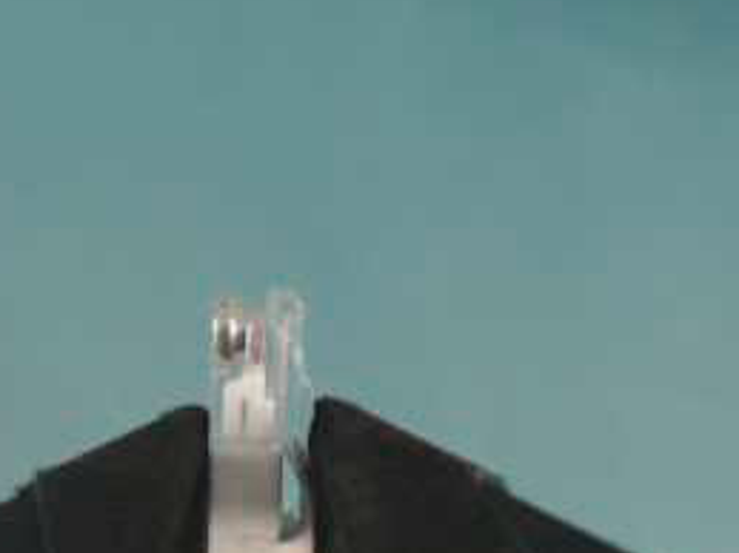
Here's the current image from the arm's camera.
depth of the point at [169, 383] - 24.5 centimeters
the point at [483, 75] observed depth - 23.6 centimeters
the point at [201, 7] camera depth - 24.1 centimeters
sensor-to-point at [12, 186] distance - 24.7 centimeters
